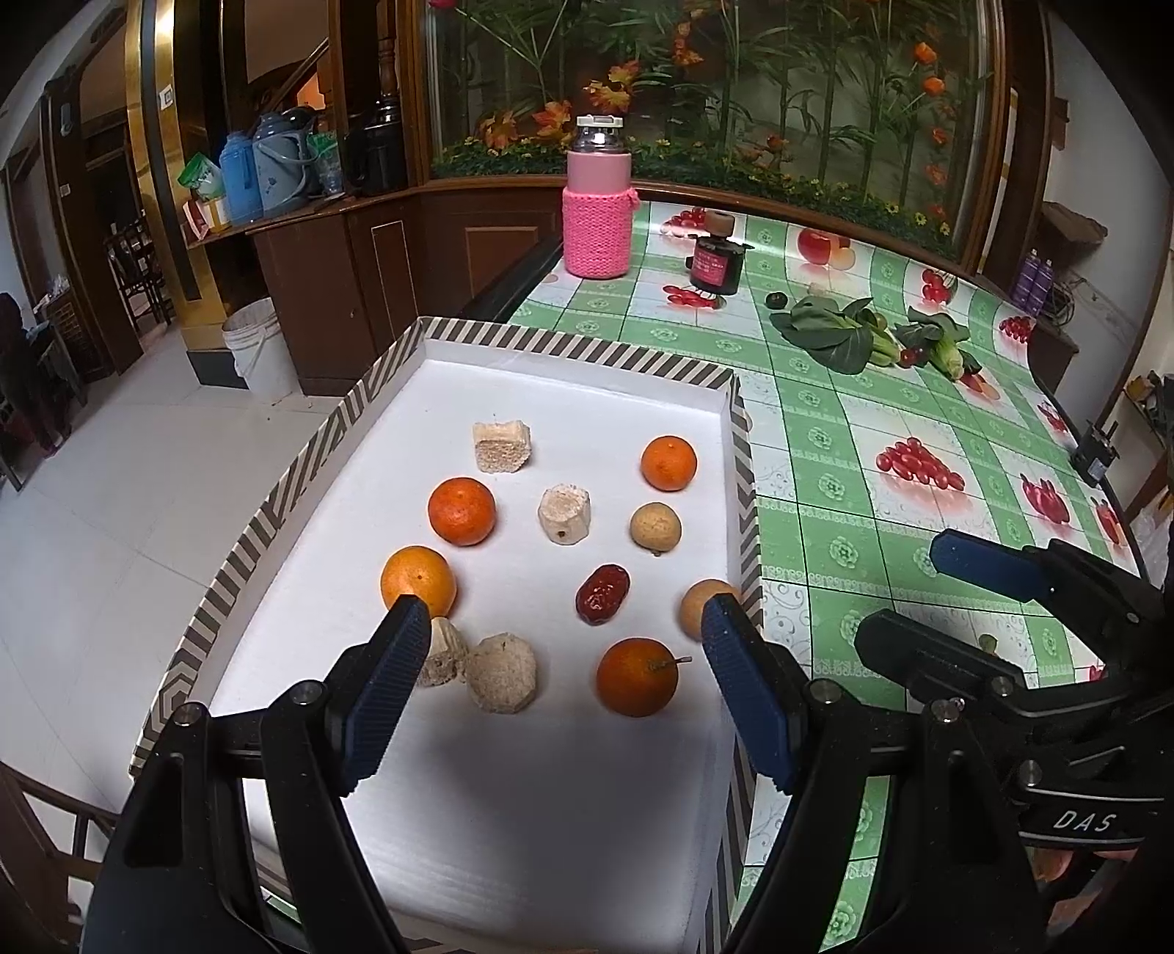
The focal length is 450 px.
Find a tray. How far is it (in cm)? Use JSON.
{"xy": [564, 823], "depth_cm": 13.3}
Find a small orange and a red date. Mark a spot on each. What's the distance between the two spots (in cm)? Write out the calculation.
Small orange: pixel (462, 511), depth ≈ 20.1 cm
Red date: pixel (596, 601), depth ≈ 18.6 cm
Gap in the image plane ≈ 7.0 cm
Depth gap = 20.1 - 18.6 = 1.5 cm
Total distance = sqrt(gap in the image plane^2 + depth gap^2) = sqrt(7.0^2 + 1.5^2) = 7.2 cm
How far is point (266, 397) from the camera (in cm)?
156.7
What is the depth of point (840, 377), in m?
0.35
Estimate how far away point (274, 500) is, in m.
0.18
